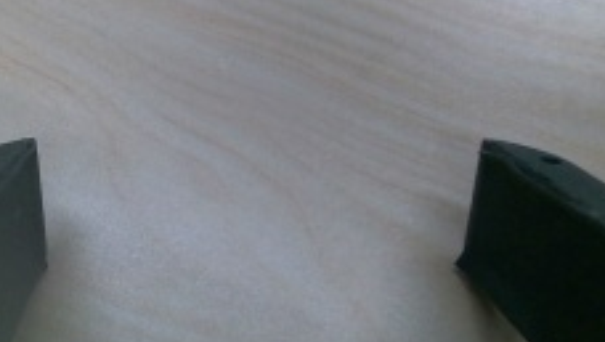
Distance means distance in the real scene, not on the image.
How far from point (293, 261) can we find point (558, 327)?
4.3 centimetres

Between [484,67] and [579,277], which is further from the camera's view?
[484,67]

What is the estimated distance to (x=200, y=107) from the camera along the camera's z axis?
11.6 centimetres

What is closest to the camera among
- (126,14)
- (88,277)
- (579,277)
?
(579,277)

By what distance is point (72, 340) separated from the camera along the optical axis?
3.67 inches

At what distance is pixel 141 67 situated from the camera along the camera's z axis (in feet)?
0.39

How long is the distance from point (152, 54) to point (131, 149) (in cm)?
2.4

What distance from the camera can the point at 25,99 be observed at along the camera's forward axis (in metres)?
0.11

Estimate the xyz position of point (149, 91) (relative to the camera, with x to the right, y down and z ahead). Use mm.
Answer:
(-32, -17, 116)

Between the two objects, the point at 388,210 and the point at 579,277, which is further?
the point at 388,210

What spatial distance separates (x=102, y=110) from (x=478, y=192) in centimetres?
7.2

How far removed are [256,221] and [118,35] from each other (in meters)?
0.05

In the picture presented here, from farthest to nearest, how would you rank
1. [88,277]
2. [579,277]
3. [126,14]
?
[126,14]
[88,277]
[579,277]

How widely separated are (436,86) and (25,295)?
9.0 centimetres

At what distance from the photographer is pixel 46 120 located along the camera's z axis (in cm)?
11.0

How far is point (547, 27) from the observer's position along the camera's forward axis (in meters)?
0.14

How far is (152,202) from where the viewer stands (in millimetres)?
106

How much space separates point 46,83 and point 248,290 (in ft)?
0.20

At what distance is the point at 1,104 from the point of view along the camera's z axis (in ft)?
0.36

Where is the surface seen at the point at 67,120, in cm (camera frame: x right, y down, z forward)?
(-4.7, -1.0, 11.0)

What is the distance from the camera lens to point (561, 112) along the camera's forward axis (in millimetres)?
128

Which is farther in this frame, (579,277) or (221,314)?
(221,314)

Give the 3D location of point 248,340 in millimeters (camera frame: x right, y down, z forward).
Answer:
(-10, 28, 98)
